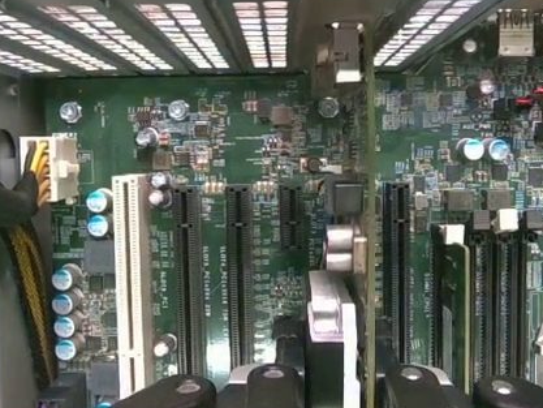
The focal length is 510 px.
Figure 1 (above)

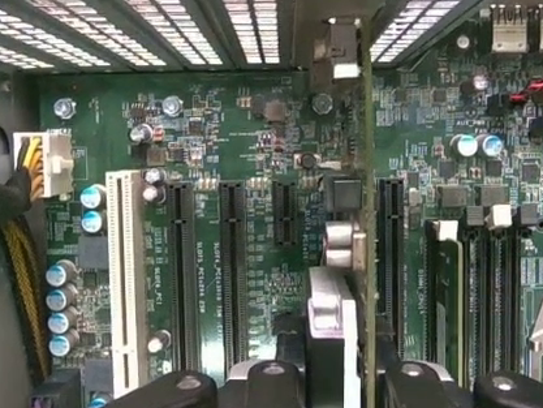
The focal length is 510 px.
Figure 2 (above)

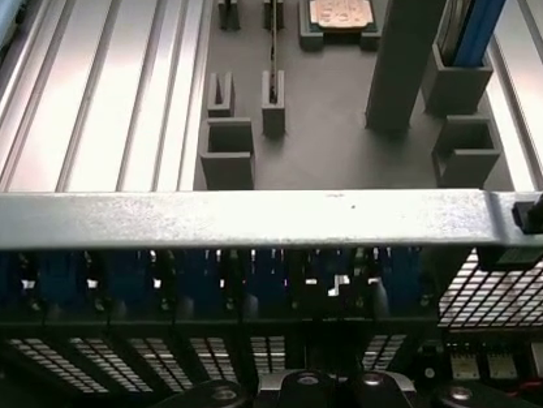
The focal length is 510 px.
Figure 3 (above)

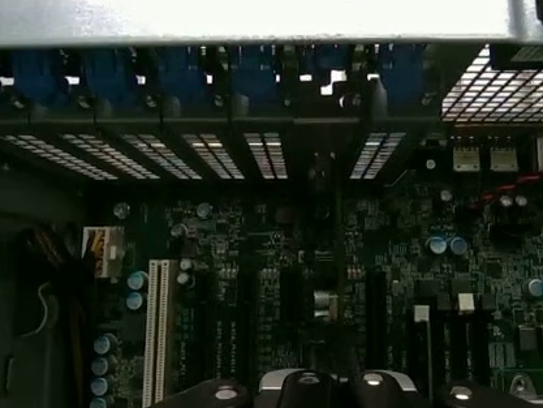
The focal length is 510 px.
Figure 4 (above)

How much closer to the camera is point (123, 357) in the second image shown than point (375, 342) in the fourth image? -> 0.043 metres
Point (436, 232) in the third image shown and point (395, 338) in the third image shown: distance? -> about 0.060 metres
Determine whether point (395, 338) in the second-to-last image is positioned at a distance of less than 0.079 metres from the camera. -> no
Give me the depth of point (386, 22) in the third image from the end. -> about 0.127 metres
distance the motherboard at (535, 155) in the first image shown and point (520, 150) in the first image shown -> about 0.007 metres
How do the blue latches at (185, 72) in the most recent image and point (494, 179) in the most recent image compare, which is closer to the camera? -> the blue latches at (185, 72) in the most recent image
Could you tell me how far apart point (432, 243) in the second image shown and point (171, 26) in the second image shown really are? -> about 0.124 metres
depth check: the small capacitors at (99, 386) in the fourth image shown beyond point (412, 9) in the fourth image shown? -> yes
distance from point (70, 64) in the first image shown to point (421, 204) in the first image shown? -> about 0.138 metres
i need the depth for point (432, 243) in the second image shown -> about 0.195 metres
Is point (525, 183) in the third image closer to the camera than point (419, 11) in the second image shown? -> no
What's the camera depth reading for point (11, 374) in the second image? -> about 0.197 metres
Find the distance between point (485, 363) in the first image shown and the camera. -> about 0.205 metres
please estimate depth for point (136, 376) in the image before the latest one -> about 0.219 metres
